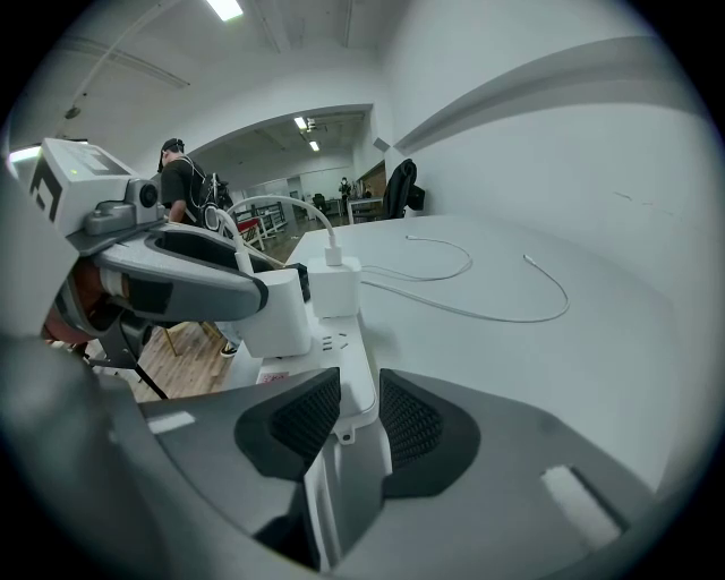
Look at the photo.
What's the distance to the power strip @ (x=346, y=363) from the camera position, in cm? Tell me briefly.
Approximately 11.9 centimeters.
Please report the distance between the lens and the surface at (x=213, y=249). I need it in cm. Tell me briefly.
Roughly 10.4 centimeters.
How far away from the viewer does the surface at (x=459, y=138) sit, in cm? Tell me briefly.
95.4 centimeters.
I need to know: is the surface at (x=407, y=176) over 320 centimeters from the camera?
No.
